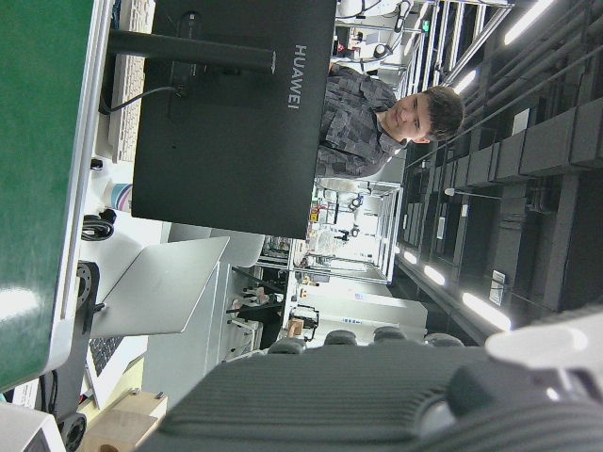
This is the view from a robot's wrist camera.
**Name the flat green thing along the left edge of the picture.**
It is a green tabletop or mat with a pale edge.

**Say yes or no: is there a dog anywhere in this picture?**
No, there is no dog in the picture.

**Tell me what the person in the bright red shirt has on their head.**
The person's shirt is dark grey and patterned, not bright red, and there is nothing on their head but short hair.

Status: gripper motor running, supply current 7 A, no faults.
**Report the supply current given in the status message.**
The supply current is 7 A.

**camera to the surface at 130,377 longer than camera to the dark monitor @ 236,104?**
Yes.

